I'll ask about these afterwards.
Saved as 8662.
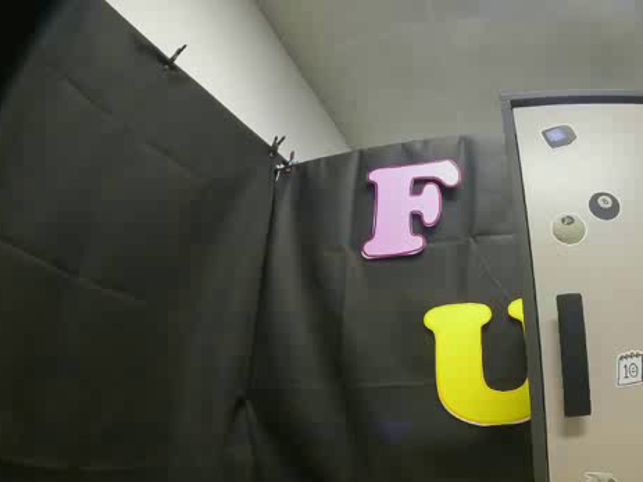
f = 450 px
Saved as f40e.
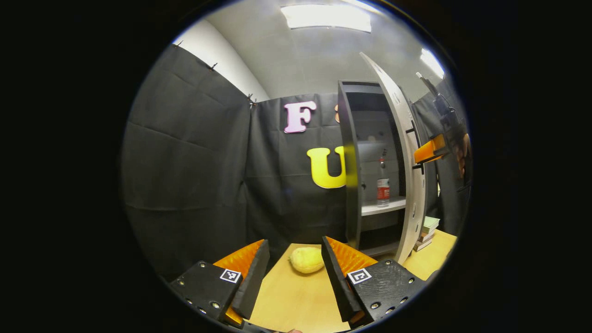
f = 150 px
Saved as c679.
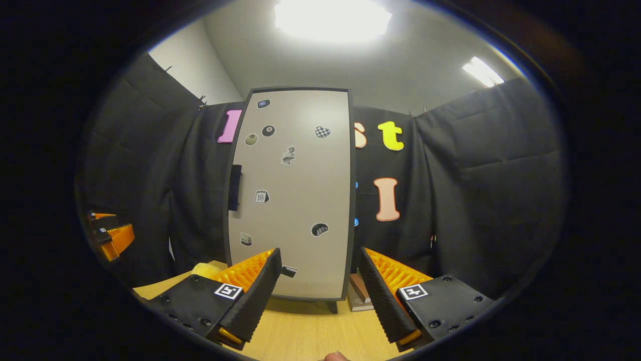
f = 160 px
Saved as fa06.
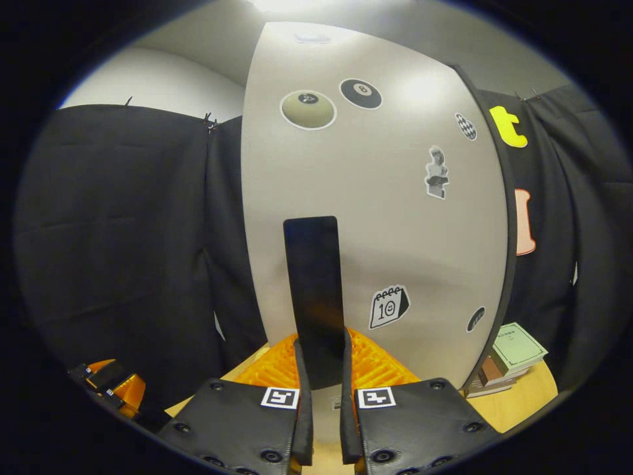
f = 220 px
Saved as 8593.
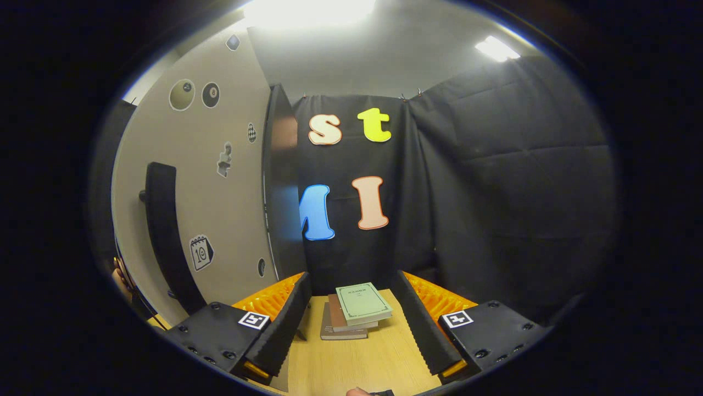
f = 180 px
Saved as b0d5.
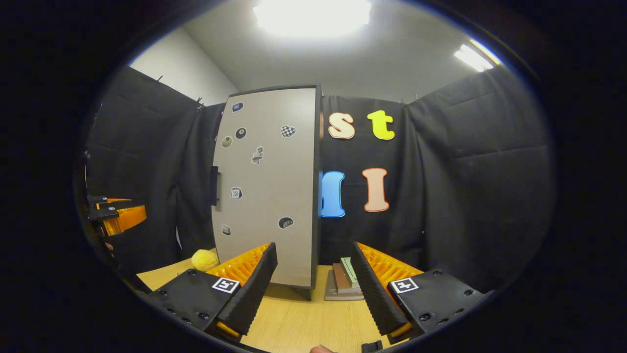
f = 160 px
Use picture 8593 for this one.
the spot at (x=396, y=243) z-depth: 84 cm
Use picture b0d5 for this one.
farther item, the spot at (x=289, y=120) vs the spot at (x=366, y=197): The spot at (x=366, y=197)
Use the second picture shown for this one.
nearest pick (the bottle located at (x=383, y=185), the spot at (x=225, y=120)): The bottle located at (x=383, y=185)
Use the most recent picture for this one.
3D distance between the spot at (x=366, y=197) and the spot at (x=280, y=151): 67 cm
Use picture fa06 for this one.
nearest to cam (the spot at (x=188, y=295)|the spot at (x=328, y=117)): The spot at (x=328, y=117)
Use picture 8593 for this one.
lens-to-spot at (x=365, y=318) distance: 45 cm
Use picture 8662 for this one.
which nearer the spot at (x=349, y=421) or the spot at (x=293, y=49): The spot at (x=349, y=421)
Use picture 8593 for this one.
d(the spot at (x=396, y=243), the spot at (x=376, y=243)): 10 cm
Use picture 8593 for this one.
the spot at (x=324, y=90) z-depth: 85 cm
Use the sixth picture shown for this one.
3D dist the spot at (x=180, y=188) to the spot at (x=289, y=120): 96 cm
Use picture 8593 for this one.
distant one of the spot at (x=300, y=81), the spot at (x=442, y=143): The spot at (x=300, y=81)
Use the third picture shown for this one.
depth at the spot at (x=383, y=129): 105 cm
